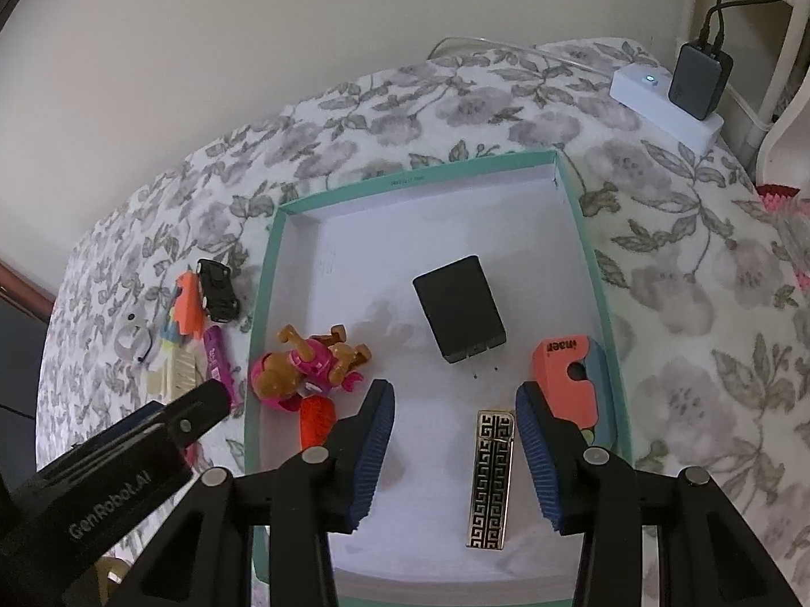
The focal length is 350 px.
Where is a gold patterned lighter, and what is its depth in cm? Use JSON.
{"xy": [491, 476], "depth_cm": 17.1}
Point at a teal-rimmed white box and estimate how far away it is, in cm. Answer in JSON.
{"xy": [588, 261], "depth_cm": 20.5}
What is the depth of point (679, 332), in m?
0.20
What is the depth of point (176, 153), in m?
0.44
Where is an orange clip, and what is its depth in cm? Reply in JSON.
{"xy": [563, 372], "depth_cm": 18.2}
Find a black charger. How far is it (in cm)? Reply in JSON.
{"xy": [459, 307], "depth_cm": 20.1}
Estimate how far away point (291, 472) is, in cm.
6.9
